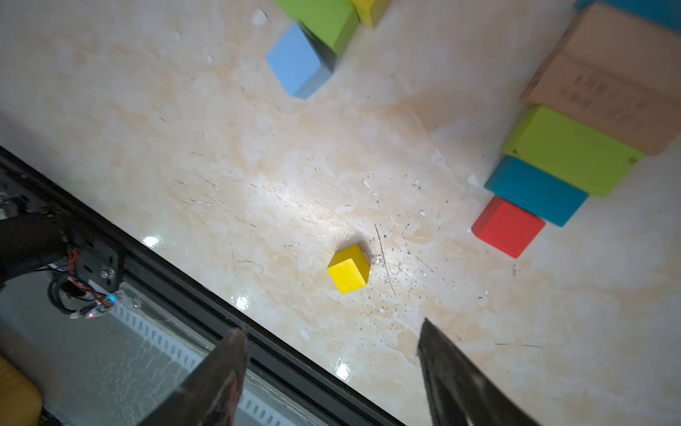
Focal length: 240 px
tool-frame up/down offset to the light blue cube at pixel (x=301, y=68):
92 millimetres up
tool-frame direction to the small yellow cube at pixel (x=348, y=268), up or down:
down
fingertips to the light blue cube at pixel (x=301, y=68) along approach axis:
121 millimetres
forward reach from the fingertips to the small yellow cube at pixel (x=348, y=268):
90 millimetres
